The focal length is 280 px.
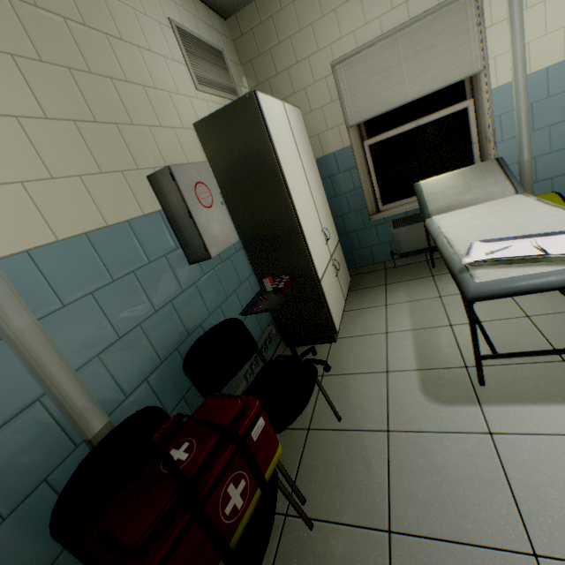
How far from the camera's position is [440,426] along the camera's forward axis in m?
1.57

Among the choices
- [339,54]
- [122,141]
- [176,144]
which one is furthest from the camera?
[339,54]

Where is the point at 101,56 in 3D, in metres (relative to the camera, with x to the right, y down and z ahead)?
(-1.01, -1.26, 1.58)

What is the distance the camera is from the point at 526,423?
1428 mm

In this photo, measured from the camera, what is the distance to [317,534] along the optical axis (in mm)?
1307

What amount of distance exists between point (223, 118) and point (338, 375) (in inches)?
83.8

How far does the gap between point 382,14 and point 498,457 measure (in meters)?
3.71

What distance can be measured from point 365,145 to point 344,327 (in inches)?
85.2

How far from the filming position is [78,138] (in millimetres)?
1360

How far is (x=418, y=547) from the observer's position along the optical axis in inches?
45.1

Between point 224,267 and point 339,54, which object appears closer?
point 224,267

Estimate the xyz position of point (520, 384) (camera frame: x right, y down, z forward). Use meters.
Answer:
(1.37, 0.59, 1.63)

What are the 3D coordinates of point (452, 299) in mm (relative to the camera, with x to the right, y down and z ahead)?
(1571, 159, 2611)

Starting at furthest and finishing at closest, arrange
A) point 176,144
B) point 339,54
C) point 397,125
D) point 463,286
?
point 397,125, point 339,54, point 176,144, point 463,286

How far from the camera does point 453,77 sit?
108 inches

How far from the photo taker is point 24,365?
101 centimetres

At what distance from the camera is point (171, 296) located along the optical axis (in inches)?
66.5

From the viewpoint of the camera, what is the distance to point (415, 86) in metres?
2.87

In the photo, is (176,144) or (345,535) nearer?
(345,535)

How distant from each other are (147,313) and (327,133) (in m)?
2.91

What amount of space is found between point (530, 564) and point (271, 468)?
966mm

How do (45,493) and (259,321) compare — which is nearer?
(45,493)

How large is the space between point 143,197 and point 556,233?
2280mm
